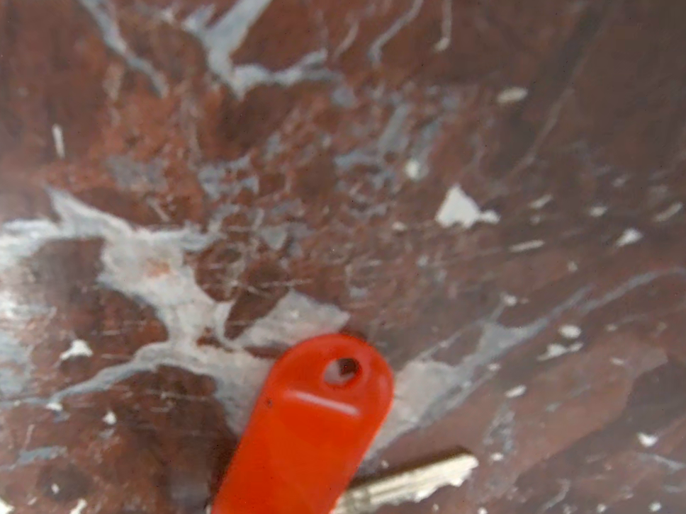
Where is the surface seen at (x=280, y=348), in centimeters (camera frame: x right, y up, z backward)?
(-1.1, -1.4, -7.8)

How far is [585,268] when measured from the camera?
90 mm

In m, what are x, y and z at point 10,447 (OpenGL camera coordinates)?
(-0.057, -0.031, -0.069)

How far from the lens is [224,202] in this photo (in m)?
0.066

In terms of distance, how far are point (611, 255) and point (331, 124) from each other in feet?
0.167

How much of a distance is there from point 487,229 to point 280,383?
38 millimetres

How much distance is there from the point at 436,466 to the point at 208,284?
5.9 cm

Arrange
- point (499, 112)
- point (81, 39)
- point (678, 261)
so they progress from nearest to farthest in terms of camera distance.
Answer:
point (81, 39) → point (499, 112) → point (678, 261)

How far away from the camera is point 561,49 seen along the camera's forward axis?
2.89 inches

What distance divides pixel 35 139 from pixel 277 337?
4.5 centimetres

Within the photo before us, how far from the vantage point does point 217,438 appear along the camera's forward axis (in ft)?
0.267

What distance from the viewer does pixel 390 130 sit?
7.0 cm

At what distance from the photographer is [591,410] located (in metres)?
0.105

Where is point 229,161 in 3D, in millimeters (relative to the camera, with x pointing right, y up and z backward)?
(-16, 12, -64)

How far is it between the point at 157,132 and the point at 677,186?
0.252 feet

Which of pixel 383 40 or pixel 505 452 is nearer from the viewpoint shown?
pixel 383 40

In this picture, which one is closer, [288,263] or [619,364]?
[288,263]

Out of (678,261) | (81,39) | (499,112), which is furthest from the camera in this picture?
(678,261)

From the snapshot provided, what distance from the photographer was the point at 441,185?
0.076 metres

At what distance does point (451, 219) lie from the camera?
7.8 cm

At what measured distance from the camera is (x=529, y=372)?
0.316 ft

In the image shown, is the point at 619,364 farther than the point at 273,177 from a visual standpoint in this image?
Yes
